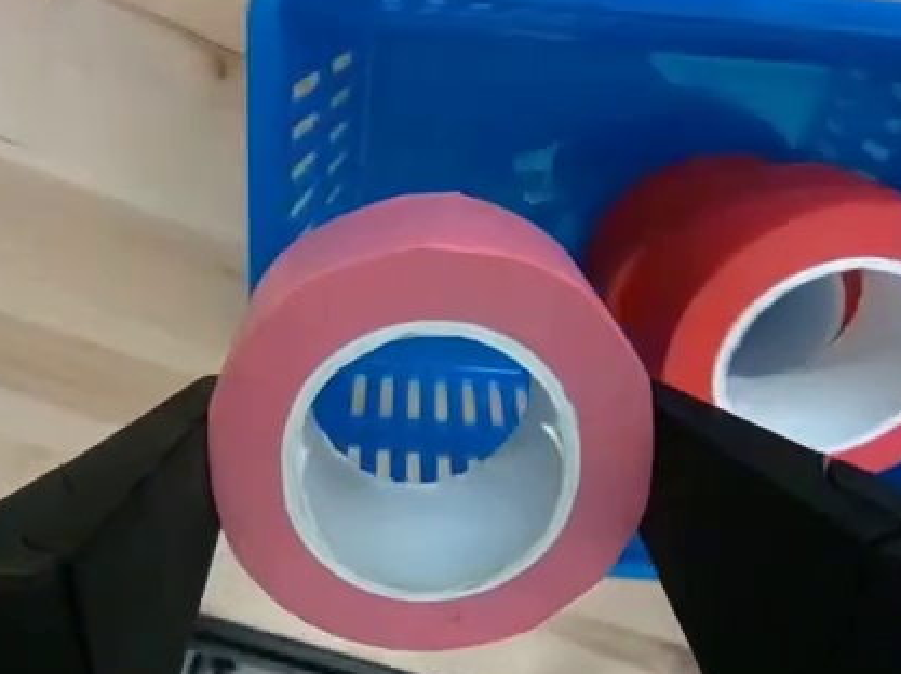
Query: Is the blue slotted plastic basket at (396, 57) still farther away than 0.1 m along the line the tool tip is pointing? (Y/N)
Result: N.
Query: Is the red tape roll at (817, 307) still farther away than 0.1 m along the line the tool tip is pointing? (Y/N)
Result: N.
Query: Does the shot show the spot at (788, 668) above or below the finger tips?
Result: Below.
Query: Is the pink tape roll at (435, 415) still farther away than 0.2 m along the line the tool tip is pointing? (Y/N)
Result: N.
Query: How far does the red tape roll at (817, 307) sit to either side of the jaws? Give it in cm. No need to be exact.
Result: 9 cm right.
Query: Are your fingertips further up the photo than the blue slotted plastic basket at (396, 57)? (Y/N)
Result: N.
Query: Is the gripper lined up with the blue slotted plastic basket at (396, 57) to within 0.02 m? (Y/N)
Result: N.
